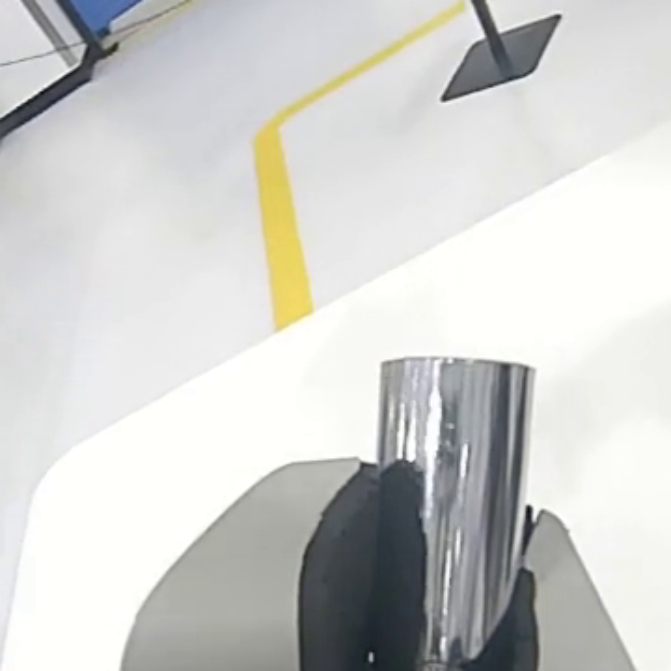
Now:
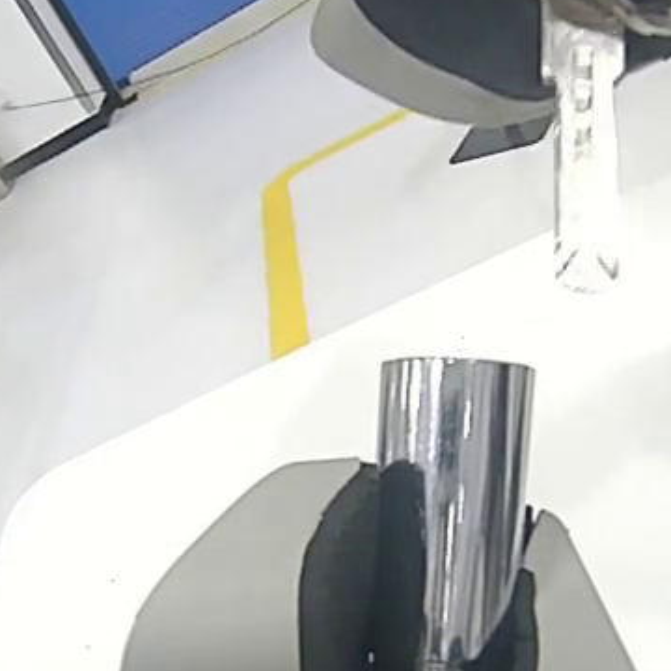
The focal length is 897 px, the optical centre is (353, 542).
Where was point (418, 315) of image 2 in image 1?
[419, 276]
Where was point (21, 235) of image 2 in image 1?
[12, 197]
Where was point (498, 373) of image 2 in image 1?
moved
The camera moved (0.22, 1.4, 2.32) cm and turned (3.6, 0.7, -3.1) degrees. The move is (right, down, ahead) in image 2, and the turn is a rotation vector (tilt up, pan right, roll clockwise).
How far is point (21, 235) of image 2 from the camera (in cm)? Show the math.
Match in image 1: (12, 197)
Lens distortion: small
With the camera's turn undone = (12, 197) rotated by (-3.6, -0.7, 3.1) degrees = (25, 241)
Parallax in y = 241 − 235 = 6 px, too small to triangulate
Depth ≈ 404.2 cm
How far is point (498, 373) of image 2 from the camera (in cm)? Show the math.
Match in image 1: it moved, so can't triangulate
Depth ≈ 10.9 cm
